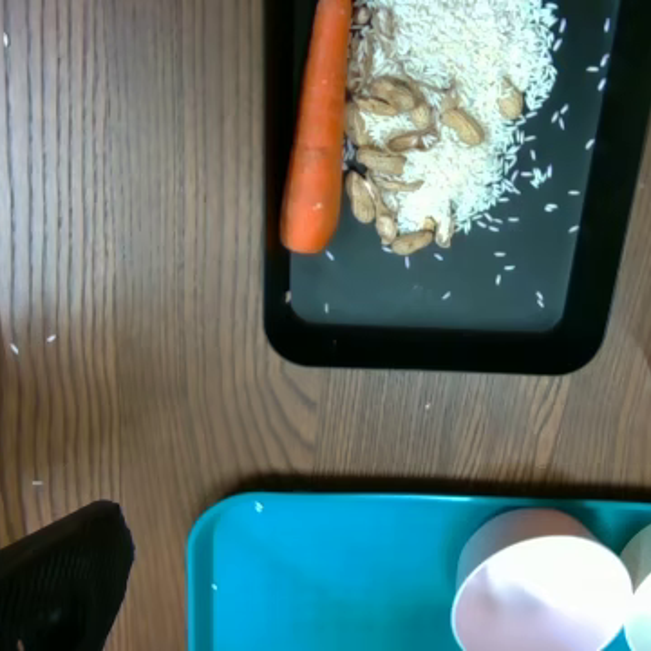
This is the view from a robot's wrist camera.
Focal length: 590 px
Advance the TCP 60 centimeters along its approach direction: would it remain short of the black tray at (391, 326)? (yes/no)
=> no
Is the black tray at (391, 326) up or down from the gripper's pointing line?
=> down
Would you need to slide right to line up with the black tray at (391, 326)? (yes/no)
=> no
